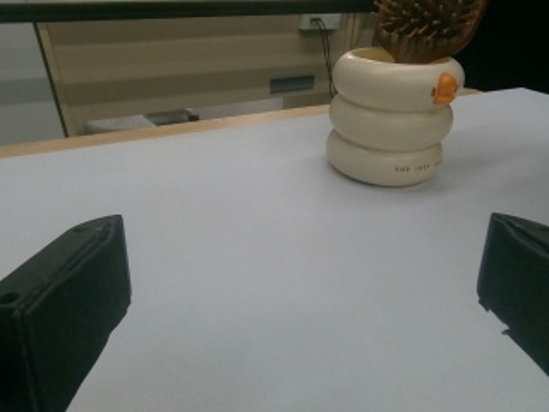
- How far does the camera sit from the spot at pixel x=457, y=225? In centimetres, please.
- 27.4cm
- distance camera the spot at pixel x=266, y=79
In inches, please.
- 60.7in
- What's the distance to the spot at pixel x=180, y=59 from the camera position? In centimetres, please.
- 135.0cm
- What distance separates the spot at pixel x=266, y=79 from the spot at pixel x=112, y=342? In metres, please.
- 1.486m
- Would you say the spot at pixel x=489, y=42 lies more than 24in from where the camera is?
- Yes
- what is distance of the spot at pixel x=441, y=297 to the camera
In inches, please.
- 8.3in
